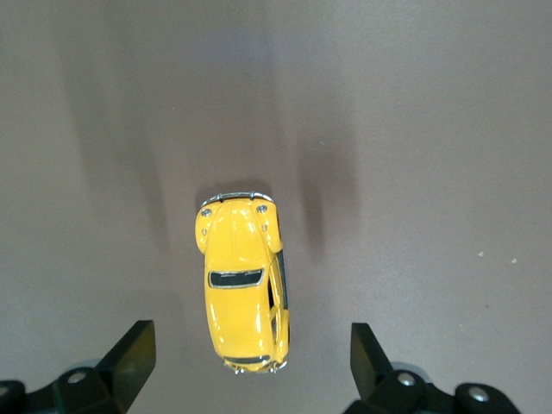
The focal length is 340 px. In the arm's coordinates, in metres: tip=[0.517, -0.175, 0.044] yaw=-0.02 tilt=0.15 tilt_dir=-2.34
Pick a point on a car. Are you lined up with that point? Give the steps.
Car: at (241, 285)
Going straight down, the gripper lands at: (259, 317)
Offset right in the image ~ -0.009 m
Offset up in the image ~ 0.017 m
Image right, in the arm's axes = (cos(yaw), sin(yaw)) = (cos(-0.02), sin(-0.02)) = (1.000, -0.020)
Image up, in the arm's axes = (-sin(yaw), cos(yaw)) = (0.020, 1.000)
Move = offset right * image right + offset up * image up = -0.009 * (1.000, -0.020) + 0.017 * (0.020, 1.000) = (-0.009, 0.017) m
Goal = tip + move = (0.517, -0.175) + (-0.009, 0.017) = (0.508, -0.158) m
Length of the move = sqrt((-0.009)**2 + 0.017**2) = 0.019 m
Lined up (within 0.02 m)? 0.019 < 0.02, so yes
